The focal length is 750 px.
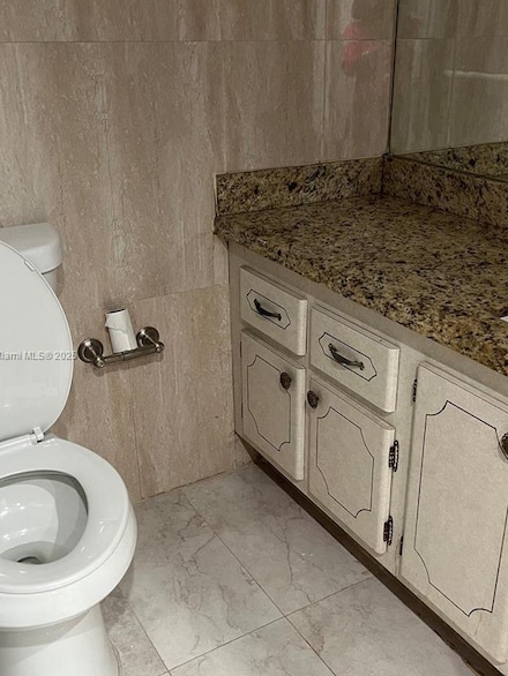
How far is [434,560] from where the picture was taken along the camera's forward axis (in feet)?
4.98

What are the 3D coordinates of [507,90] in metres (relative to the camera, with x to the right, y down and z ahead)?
(0.62, -0.61, 1.83)

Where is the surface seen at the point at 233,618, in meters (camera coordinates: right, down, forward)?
(-0.05, 0.67, 1.78)

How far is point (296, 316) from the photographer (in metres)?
1.77

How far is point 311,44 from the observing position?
6.46ft

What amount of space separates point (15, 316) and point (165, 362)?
0.58 meters

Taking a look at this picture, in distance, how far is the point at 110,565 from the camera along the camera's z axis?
4.45ft

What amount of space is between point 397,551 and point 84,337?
0.93 metres

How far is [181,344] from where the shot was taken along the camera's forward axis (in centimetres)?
210

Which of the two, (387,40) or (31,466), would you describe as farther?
(387,40)

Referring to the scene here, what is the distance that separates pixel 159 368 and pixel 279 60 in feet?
2.86

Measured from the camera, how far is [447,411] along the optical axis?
4.57 feet

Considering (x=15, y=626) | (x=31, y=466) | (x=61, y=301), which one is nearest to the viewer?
(x=15, y=626)

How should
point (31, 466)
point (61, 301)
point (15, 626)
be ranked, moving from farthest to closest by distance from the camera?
point (61, 301) > point (31, 466) > point (15, 626)

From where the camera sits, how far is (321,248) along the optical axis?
1.75m

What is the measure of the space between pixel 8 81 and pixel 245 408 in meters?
1.05

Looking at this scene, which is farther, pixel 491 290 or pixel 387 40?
pixel 387 40

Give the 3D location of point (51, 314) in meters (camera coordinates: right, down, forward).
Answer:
(-0.42, -0.05, 1.61)

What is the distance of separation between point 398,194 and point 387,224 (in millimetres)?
302

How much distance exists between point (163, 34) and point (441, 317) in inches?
38.2

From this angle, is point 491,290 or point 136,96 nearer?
point 491,290

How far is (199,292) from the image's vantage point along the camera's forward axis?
2074 millimetres

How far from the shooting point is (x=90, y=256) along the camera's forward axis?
188cm
